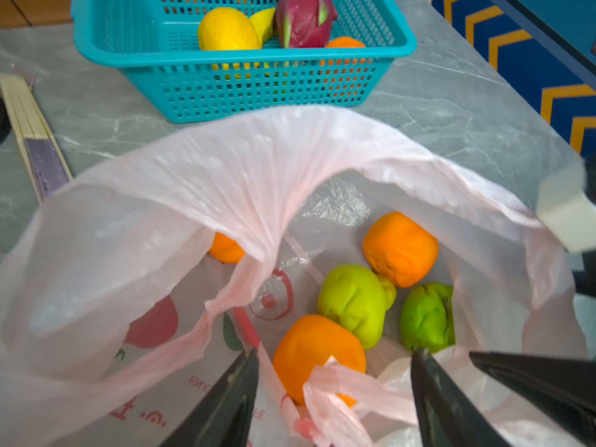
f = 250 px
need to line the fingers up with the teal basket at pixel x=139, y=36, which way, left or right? left
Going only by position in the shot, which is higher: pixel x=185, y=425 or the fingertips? the fingertips
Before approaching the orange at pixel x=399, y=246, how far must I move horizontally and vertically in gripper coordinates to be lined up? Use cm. 6.5 right / 4.2 down
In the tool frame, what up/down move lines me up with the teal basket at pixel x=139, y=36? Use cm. 13.9 up
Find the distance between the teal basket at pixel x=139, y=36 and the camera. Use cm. 31.5
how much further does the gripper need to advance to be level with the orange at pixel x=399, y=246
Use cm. 14.2
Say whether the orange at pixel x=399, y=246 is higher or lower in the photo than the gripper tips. higher
